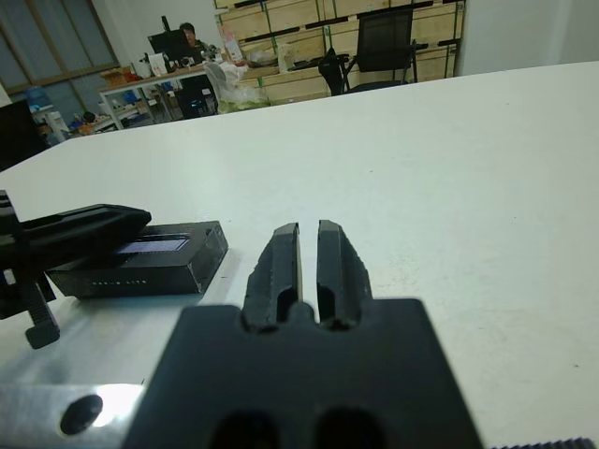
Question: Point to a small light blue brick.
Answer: I can't answer that: there isn't a small light blue brick in the photo.

Question: When you look at this photo, can you tell me which of the two, point (545, 42) or point (184, 20), is positioned farther away from the camera that took it? Tell me briefly.
Answer: The more distant is point (184, 20).

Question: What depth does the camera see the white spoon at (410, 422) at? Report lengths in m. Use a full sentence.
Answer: This image doesn't seem to have a white spoon in it.

Question: At which pixel can you see any box, and how far away, in m?
Answer: (141, 263), 0.18 metres

Question: Can you tell how far point (480, 155) is from the camera? Report lengths in m. Tell me briefly.
Answer: 0.28 metres.

Question: What is the Euclidean distance between point (577, 261) and the person at (188, 32)? Report lengths in m. Tell me briefly.
Answer: I'd say 4.02 metres.

